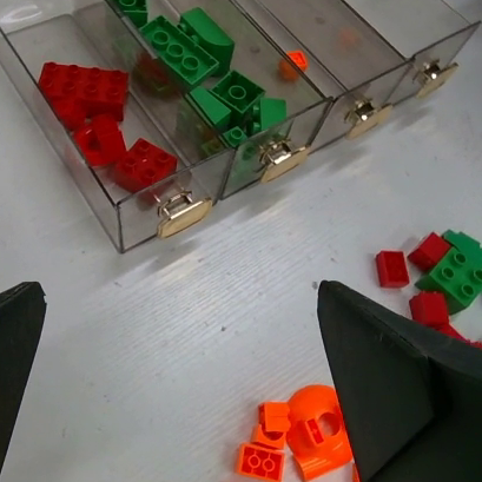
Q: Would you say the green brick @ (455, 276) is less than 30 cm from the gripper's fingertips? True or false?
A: True.
